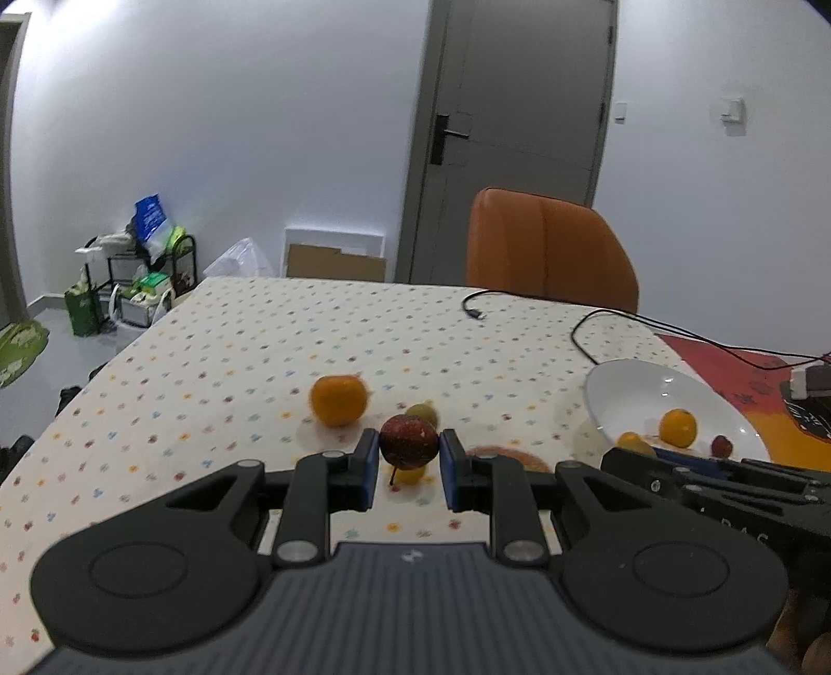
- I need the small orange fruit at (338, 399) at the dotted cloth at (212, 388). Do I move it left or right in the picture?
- Left
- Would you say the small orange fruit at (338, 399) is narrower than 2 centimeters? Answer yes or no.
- No
